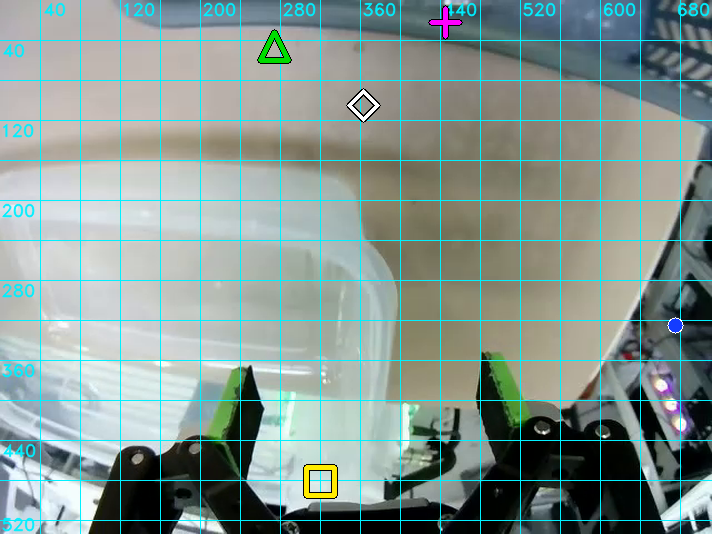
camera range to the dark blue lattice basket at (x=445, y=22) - 166 millimeters.
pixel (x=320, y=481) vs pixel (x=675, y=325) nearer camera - Pixel (x=320, y=481).
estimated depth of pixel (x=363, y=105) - 196 millimeters.
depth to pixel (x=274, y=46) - 179 millimeters.
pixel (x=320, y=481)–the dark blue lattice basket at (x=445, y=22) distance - 388 millimeters.
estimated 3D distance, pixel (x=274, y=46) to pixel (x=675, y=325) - 1465 millimeters.
